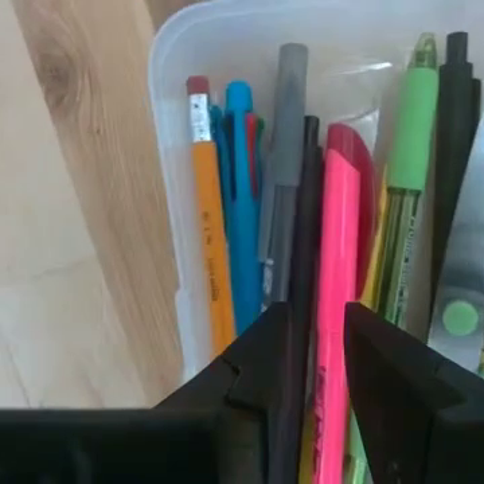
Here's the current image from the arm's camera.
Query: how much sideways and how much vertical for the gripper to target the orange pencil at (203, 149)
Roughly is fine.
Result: 3 cm left and 4 cm up.
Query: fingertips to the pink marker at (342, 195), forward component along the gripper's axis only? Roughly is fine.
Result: 3 cm.
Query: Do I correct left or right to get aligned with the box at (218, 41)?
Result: Left.
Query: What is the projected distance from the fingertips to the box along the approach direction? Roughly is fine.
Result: 6 cm.
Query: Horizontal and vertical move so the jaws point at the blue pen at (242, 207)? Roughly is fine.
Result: 2 cm left and 2 cm up.
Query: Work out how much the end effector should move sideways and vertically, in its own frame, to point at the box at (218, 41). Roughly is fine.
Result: 3 cm left and 7 cm up.
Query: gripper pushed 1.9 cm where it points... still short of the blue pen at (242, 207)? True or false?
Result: True.
